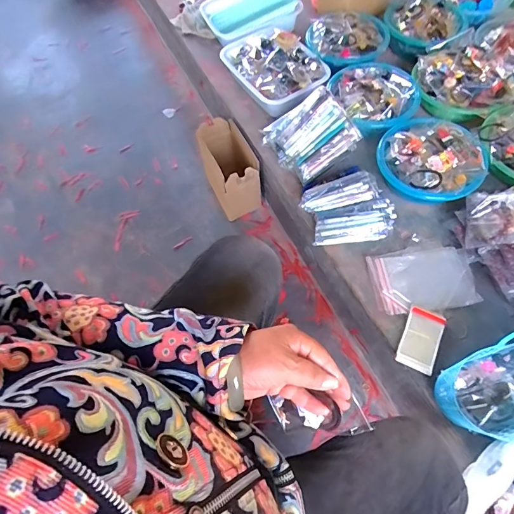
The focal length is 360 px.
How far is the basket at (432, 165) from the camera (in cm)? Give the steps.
Edge pixels: (376, 159), (489, 159)
Physical size: about 25.6 cm
Size in pixels = 489 - 376 = 113 px
Distance from the camera = focal length * physical size / size in pixels = 360 * 25.6 / 113 = 81.6 cm
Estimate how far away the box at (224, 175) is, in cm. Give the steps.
Edge pixels: (207, 120), (252, 212)
Physical size: about 29.2 cm
Size in pixels = sqrt((252 - 207)^2 + (212 - 120)^2) = 102 px
Distance from the camera = focal length * physical size / size in pixels = 360 * 29.2 / 102 = 103.1 cm
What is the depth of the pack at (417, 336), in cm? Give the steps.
Edge pixels: (430, 311), (412, 369)
Physical size: about 11.3 cm
Size in pixels = sqrt((430 - 412)^2 + (369 - 311)^2) = 61 px
Distance from the camera = focal length * physical size / size in pixels = 360 * 11.3 / 61 = 66.7 cm
